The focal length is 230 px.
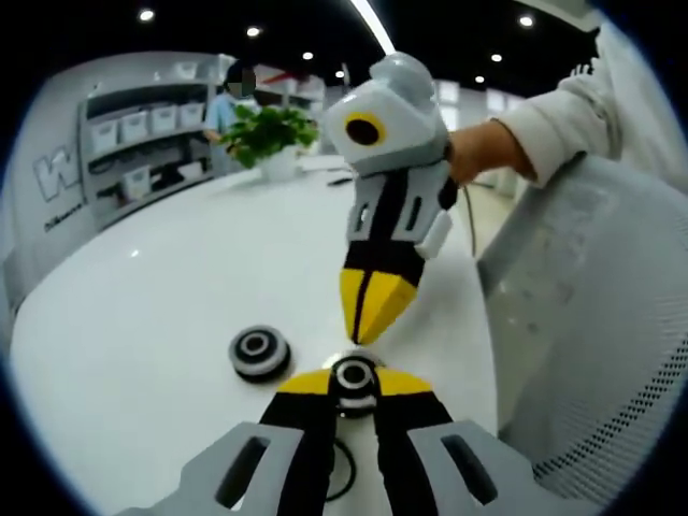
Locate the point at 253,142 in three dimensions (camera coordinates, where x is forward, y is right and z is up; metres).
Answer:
(0.654, -0.324, 0.415)

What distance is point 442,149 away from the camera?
5.27 inches

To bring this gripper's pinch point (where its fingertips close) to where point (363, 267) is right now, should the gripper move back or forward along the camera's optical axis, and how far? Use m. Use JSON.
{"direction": "forward", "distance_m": 0.035}

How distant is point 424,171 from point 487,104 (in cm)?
529.1

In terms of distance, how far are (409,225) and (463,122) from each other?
503.4cm

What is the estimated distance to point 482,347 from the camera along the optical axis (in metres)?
0.152

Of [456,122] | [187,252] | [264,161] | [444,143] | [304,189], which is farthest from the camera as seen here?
[456,122]

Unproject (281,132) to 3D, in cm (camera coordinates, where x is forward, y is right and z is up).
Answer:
(65.9, -22.7, 44.3)

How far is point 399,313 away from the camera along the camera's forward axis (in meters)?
0.138

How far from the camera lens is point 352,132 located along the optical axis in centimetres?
13.4

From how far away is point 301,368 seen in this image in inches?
5.76

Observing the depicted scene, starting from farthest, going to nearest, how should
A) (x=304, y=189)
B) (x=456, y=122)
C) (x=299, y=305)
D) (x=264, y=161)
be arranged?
1. (x=456, y=122)
2. (x=264, y=161)
3. (x=304, y=189)
4. (x=299, y=305)

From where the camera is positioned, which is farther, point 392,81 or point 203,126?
point 203,126

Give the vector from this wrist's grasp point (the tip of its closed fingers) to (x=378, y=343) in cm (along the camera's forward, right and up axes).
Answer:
(5.0, 2.0, -0.2)

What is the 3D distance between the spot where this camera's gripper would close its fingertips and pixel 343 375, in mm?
9

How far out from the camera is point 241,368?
12.4 cm

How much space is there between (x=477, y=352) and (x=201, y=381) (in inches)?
8.35

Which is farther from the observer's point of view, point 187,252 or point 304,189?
point 304,189

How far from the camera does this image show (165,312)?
0.605 ft

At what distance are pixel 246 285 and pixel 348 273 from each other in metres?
0.133

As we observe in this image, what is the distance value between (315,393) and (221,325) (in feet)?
0.449

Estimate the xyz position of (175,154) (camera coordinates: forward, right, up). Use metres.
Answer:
(1.796, -1.932, 1.227)

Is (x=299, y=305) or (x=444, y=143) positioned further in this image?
(x=299, y=305)

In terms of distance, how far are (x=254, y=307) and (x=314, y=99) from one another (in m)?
4.620

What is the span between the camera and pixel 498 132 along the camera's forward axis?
0.174 meters

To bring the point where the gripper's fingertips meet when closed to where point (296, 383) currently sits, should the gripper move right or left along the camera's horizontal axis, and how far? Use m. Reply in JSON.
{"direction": "left", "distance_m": 0.027}

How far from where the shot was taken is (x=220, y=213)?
474 mm
